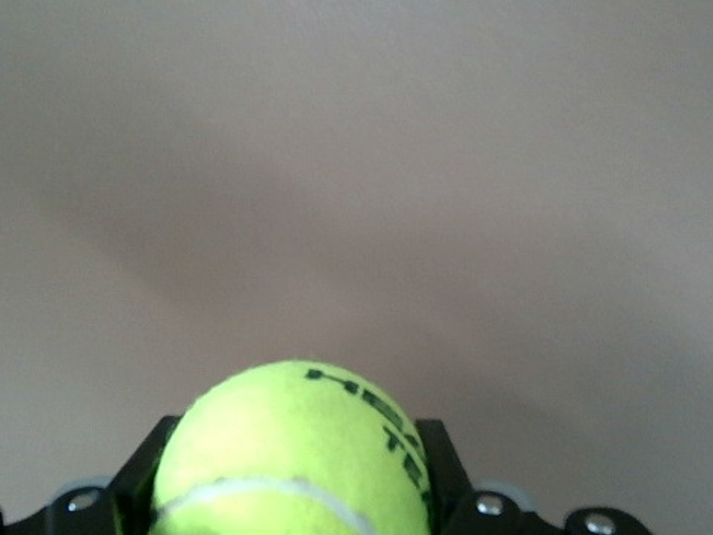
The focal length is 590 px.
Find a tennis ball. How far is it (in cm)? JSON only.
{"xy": [291, 487], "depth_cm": 11.4}
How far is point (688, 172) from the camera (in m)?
0.21
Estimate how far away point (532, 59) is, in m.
0.22
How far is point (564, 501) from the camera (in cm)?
24.4
